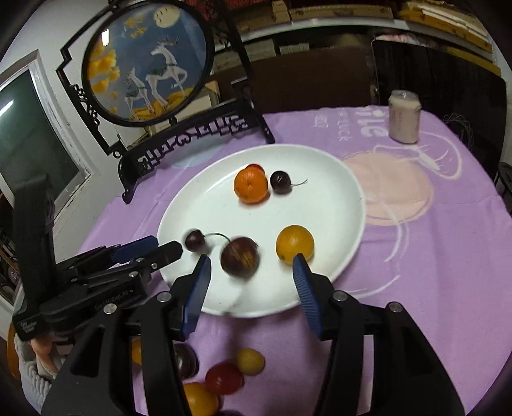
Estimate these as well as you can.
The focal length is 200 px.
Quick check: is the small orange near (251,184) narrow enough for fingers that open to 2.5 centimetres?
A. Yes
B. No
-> B. No
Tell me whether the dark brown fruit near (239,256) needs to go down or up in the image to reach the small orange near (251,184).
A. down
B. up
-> B. up
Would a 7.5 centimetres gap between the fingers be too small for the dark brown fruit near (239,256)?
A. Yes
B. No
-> B. No
